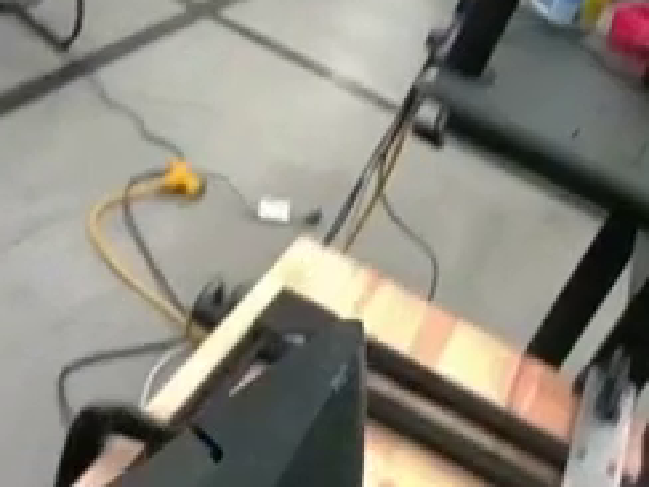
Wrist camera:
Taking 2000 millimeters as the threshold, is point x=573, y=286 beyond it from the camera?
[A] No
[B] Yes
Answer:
[A]
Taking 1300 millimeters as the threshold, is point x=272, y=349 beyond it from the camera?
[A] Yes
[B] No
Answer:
[B]
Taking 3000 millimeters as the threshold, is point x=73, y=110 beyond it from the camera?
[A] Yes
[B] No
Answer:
[B]
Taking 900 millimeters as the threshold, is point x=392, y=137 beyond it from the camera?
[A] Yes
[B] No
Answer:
[A]
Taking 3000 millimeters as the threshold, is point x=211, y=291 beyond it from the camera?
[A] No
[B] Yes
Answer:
[A]
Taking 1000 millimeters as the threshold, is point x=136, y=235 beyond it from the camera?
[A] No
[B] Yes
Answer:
[B]
